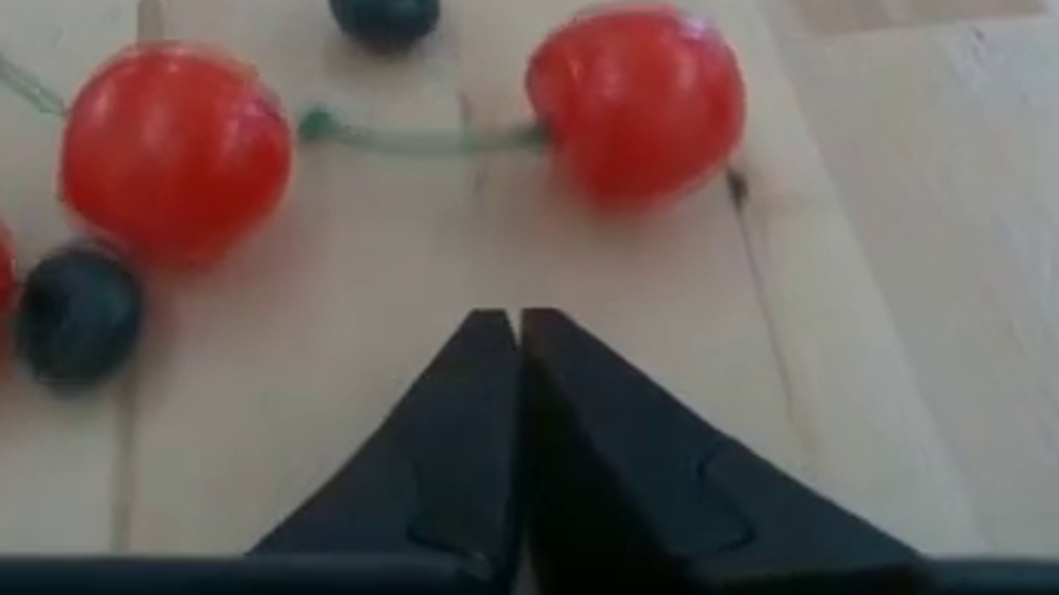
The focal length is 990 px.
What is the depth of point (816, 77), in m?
0.14
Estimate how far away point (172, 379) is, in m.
0.11
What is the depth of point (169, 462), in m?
0.11
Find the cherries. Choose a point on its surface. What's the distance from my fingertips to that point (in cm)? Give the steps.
Where the fingertips would meet: pixel (528, 357), depth ≈ 11.0 cm
Cherries: pixel (181, 147), depth ≈ 10.6 cm
Forward = object depth − fingertip depth = 10.6 − 11.0 = -0.4 cm
Right of the fingertips ≈ -3.8 cm
Down from the fingertips ≈ -2.3 cm
Total distance = √(forward² + right² + down²) = √((-0.4)² + (-3.8)² + (-2.3)²) = 4.5 cm
